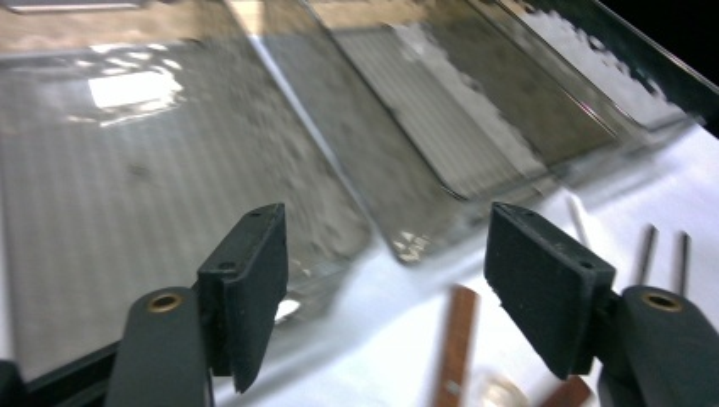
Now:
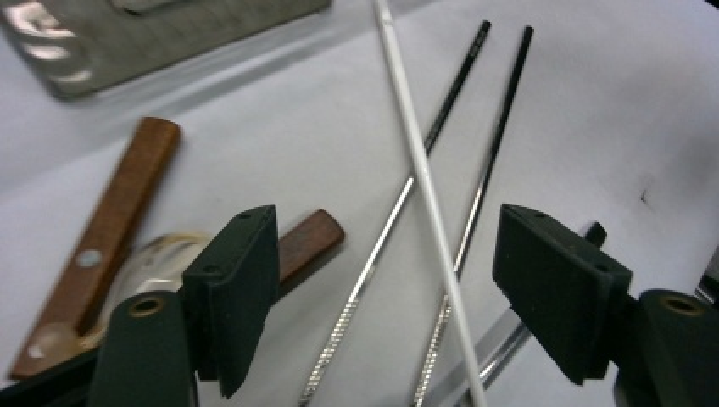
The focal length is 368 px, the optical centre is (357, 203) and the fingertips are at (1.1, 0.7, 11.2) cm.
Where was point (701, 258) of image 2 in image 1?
out of view
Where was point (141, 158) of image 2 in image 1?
[462, 317]
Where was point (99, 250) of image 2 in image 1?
[454, 380]
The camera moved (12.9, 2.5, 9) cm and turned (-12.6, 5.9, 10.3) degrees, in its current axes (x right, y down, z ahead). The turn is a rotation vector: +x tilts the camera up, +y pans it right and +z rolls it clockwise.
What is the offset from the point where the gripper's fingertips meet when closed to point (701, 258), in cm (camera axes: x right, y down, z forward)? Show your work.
In image 1: out of view, so can't triangulate
Depth ≈ 19.6 cm
Right of the camera ≈ 18.5 cm
Down from the camera ≈ 3.0 cm
Offset = (right, down, depth) - fingertips = (18.5, 3.0, 19.6) - (1.1, 0.7, 11.2) = (17.4, 2.3, 8.4) cm
If I closed now, would that point be between the fingertips? no
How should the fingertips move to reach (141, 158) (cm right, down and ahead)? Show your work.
In image 1: (462, 317)
Lens distortion: small
Corrected for the turn = (462, 317) rotated by (12.6, -5.9, -10.3) degrees = (429, 216)
Shift in x = 429 - 141 = 288 px
Pixels from centre = 429 - 357 = 72 px
Depth = (focal length · move right - pixels from centre · move ahead) / shift = (368 · 12.9 - 72 · 9) / 288 = (4747.2 - 648) / 288 = 4099.2 / 288 = 14.2 cm
Right of the camera = (x - centre x) · depth / focal length = (141 - 357) · 14.2 / 368 = -8.3 cm
Down from the camera = (y - centre y) · depth / focal length = (158 - 203) · 14.2 / 368 = -1.7 cm
Offset = (right, down, depth) - fingertips = (-8.3, -1.7, 14.2) - (1.1, 0.7, 11.2) = (-9.4, -2.4, 3.0) cm
If I closed now, would that point be between the fingertips? no
